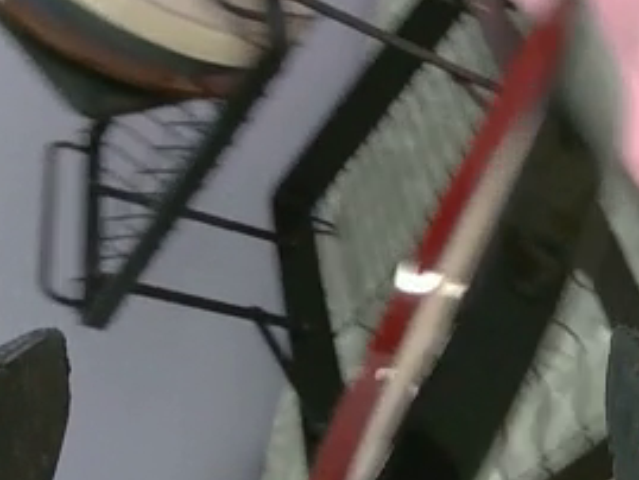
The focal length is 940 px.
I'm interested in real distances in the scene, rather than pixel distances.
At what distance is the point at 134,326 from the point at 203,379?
3.44 inches

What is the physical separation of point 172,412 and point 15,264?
0.665ft

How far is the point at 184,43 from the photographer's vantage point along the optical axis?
1.584 ft

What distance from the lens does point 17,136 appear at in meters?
0.83

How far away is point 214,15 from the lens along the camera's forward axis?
0.49m

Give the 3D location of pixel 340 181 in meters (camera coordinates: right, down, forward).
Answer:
(0.020, -0.054, 0.863)

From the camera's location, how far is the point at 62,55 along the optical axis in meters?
0.48

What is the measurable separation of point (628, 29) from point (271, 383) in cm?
51.2

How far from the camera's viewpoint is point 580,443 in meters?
0.53

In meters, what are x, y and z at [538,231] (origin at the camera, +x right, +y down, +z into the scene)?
(0.045, -0.002, 0.190)

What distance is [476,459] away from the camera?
7.65 inches

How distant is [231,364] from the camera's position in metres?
0.93

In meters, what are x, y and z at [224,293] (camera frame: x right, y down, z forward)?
(-0.092, 0.052, 0.916)

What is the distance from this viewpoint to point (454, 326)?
0.603 feet

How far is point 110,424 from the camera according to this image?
0.87 m
